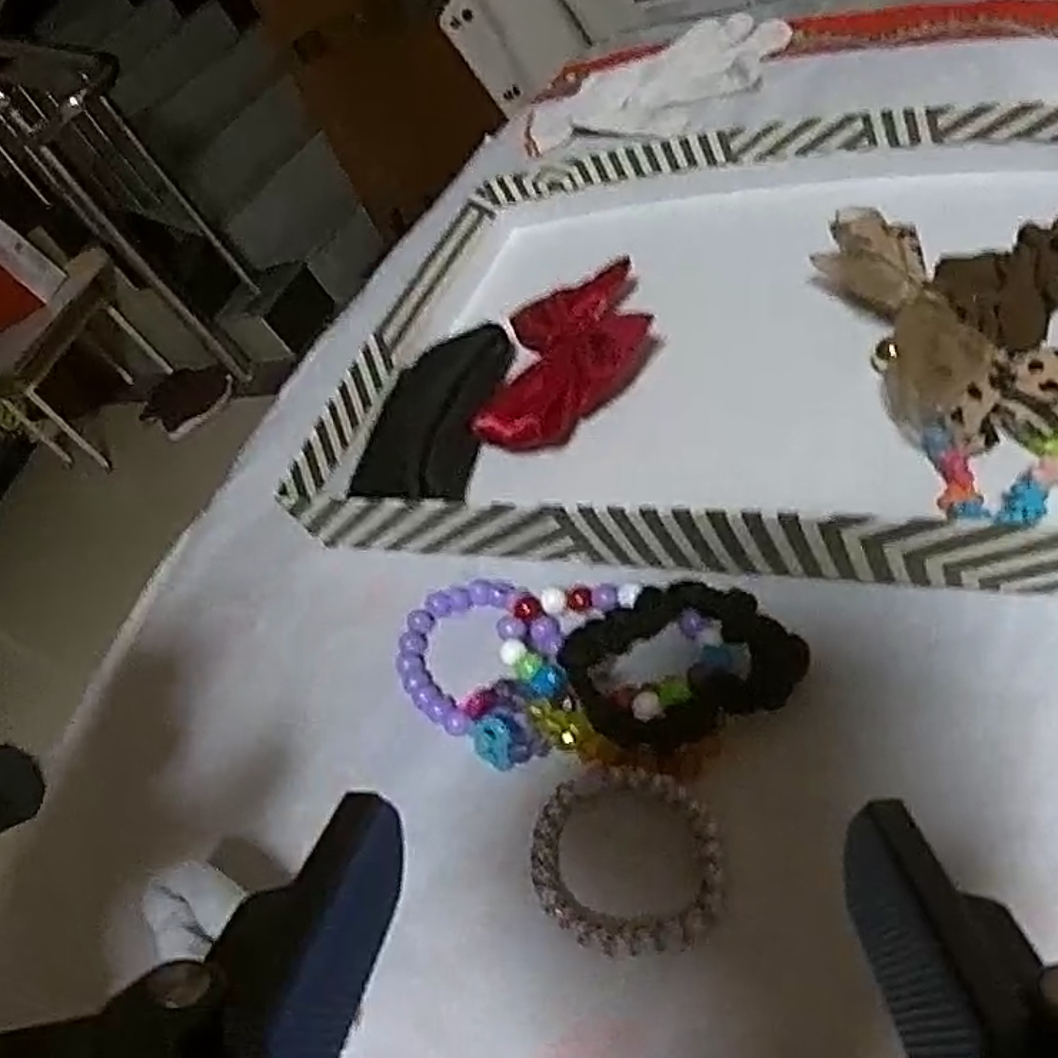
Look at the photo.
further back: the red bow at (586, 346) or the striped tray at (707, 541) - the red bow
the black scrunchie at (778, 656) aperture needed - 6.4cm
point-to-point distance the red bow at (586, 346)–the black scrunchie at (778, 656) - 16.3cm
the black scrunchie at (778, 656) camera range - 24.6cm
